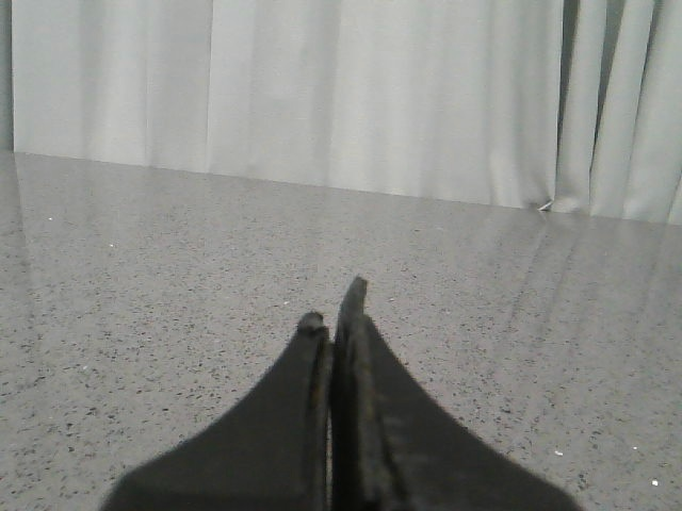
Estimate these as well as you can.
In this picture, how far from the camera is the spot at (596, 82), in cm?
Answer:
73.8cm.
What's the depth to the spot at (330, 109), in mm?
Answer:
757mm.
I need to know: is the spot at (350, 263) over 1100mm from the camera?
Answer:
No.
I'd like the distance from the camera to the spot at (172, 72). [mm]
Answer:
746mm.
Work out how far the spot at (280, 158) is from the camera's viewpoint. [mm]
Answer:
783mm.
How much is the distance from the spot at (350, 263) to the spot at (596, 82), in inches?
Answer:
19.3in.
